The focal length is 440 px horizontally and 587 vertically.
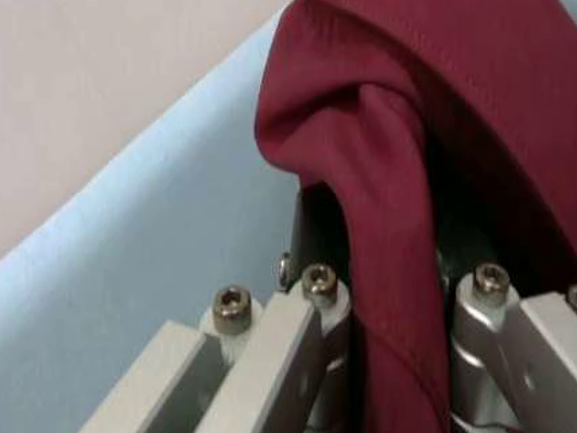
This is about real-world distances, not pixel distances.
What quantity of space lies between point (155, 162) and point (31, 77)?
0.192 m

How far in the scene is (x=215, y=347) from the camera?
0.088m

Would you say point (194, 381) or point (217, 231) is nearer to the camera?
point (194, 381)

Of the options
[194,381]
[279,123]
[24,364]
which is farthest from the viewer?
[24,364]

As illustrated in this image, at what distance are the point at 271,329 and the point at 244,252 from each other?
1.913ft

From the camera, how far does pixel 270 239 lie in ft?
2.249

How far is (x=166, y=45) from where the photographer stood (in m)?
0.732

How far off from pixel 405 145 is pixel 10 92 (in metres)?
0.653

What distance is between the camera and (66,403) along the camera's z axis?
1.809ft

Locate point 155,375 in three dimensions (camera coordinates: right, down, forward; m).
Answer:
(-0.022, 0.020, 0.078)

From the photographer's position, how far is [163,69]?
2.411 feet

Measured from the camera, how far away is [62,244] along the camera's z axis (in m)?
0.568

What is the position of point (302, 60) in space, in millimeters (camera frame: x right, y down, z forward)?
(4, -32, 120)

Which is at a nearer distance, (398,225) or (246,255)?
(398,225)

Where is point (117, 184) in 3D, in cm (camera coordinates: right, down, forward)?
(-22.0, -3.3, 59.4)

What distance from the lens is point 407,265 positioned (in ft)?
0.307

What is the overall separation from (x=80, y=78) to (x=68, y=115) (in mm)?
43

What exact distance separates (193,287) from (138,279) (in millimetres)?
73

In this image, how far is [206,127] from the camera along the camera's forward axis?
631mm

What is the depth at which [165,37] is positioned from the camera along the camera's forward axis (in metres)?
0.729

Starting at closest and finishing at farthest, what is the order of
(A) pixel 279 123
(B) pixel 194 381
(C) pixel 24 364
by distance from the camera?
(B) pixel 194 381
(A) pixel 279 123
(C) pixel 24 364

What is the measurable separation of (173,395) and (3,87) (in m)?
0.652

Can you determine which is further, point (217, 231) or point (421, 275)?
point (217, 231)
